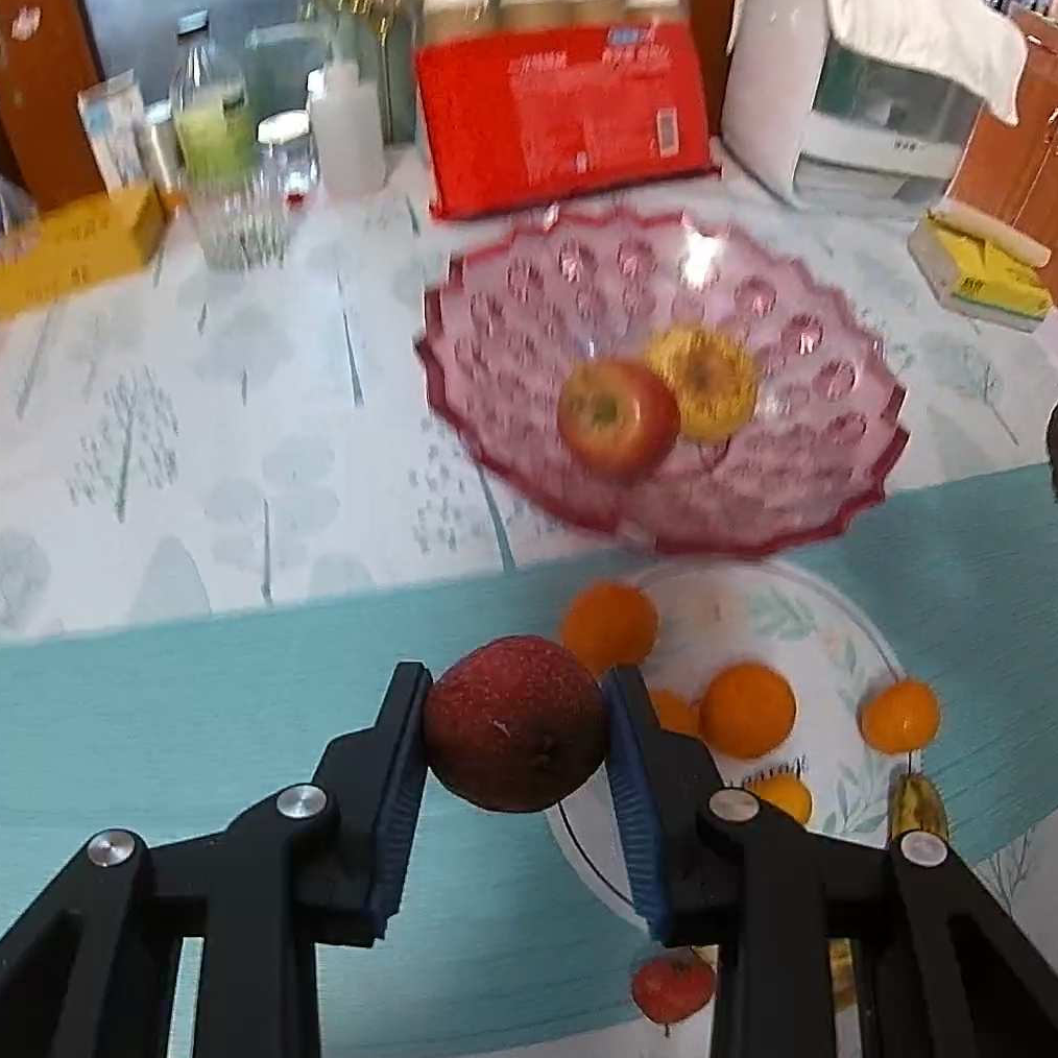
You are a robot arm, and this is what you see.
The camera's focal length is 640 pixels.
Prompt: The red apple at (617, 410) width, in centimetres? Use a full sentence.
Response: Measured across, the red apple at (617, 410) comes to 6 centimetres.

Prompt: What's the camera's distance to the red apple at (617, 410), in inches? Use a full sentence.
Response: The camera sees the red apple at (617, 410) at a depth of 12 inches.

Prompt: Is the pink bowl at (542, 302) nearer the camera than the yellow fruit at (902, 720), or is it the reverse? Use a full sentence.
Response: Checking the pink bowl at (542, 302) against the yellow fruit at (902, 720), the one with less depth is the yellow fruit.

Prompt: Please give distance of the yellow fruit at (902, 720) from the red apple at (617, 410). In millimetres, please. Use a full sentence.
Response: The distance separating the yellow fruit at (902, 720) and the red apple at (617, 410) is roughly 206 millimetres.

